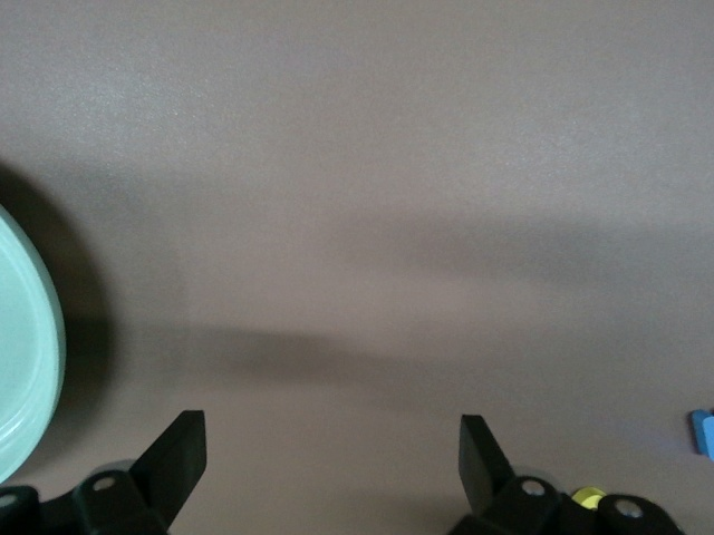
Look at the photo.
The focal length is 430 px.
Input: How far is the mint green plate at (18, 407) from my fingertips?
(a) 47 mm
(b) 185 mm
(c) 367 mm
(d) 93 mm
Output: b
